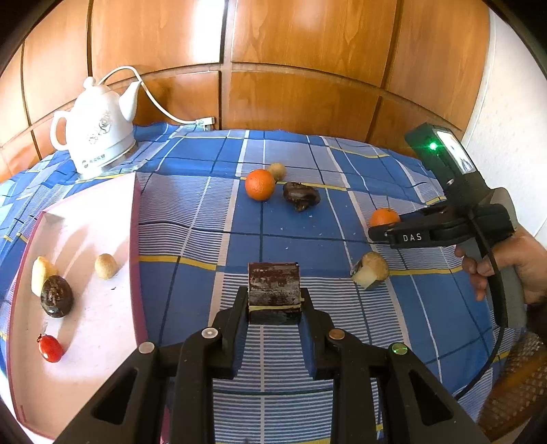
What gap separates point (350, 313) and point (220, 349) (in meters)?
0.14

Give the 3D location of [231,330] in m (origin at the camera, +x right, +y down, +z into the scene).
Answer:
(-0.015, 0.036, 0.075)

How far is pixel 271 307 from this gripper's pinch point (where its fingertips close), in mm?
36

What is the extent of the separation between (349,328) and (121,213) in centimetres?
28.6

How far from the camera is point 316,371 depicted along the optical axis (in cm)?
6.0

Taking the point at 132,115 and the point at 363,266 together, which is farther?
the point at 132,115

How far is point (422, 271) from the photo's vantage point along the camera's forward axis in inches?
8.38

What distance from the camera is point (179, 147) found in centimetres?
34.4

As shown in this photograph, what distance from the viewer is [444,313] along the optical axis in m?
0.17

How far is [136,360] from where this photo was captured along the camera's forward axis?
0.05 meters

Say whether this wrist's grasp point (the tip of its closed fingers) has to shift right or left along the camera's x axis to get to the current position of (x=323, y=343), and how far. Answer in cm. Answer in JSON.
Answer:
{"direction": "right", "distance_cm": 2.0}

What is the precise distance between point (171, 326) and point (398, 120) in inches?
25.66

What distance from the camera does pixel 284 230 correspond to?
23.6cm

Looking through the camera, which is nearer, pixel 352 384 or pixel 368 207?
pixel 352 384

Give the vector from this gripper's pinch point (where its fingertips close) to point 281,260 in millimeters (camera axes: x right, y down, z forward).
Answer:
(10, -13, 75)

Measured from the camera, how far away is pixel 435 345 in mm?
145

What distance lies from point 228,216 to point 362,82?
1.509 feet

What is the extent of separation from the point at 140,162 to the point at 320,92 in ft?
1.37

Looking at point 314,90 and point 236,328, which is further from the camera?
point 314,90

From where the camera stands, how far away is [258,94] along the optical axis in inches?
15.74

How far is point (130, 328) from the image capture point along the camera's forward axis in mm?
133

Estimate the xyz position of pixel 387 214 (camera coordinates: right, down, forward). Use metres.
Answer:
(0.143, -0.029, 0.230)

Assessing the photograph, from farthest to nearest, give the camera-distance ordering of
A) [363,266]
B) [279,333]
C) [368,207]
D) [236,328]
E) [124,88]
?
[124,88] > [368,207] > [363,266] > [279,333] > [236,328]

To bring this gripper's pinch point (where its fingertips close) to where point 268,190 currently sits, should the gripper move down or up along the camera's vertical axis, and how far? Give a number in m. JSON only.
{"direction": "up", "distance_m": 0.093}

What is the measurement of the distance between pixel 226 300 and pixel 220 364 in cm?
11.1

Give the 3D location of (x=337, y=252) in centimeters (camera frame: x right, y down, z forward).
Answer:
(7.2, 1.6, 22.1)

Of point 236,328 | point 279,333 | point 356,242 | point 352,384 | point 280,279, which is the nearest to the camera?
point 352,384
